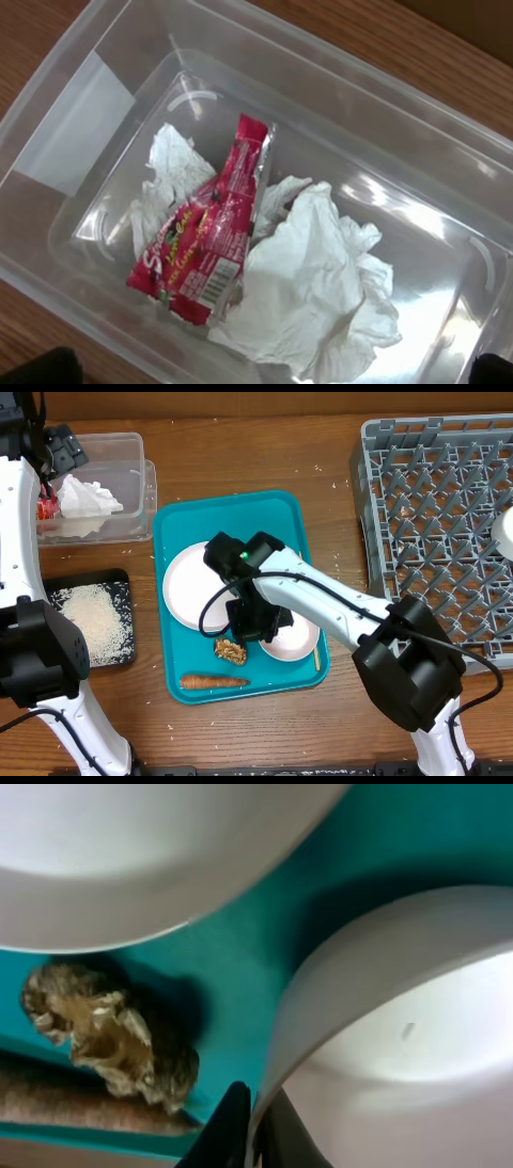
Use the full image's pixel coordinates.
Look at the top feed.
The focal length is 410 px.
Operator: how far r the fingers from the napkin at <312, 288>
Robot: Estimated at 17.2 cm.
